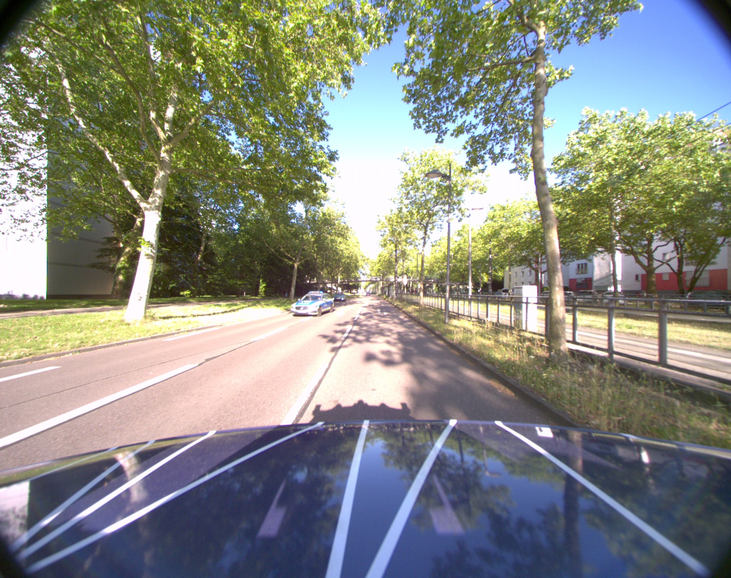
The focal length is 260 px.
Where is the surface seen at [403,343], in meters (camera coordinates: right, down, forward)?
(1.17, 1.64, 8.17)

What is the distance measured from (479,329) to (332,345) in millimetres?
4800

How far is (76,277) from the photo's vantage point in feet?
82.9

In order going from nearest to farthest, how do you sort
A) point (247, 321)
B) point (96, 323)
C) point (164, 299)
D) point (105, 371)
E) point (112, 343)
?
1. point (105, 371)
2. point (112, 343)
3. point (96, 323)
4. point (247, 321)
5. point (164, 299)

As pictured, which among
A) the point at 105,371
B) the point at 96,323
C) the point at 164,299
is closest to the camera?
the point at 105,371

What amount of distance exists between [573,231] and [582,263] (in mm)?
33562

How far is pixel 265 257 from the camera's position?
37395mm

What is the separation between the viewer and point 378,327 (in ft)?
39.0

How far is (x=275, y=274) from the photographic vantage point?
156 ft

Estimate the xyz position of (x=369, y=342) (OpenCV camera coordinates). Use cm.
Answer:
(9, 167, 848)

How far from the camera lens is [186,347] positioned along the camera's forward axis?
814 cm

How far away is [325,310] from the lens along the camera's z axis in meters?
17.7

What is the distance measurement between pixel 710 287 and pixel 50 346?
56.1 metres

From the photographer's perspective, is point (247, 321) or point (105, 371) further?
point (247, 321)

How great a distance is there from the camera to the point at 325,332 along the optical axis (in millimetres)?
10938

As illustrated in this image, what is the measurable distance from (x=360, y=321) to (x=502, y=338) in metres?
9.09

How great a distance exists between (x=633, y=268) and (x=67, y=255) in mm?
69984

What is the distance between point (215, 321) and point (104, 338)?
5179mm

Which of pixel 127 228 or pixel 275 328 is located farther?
pixel 127 228

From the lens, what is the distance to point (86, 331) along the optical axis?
344 inches

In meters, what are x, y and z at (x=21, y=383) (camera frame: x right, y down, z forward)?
(-6.84, 1.82, 5.08)

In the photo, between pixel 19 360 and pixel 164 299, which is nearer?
pixel 19 360

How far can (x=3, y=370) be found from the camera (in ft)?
18.8
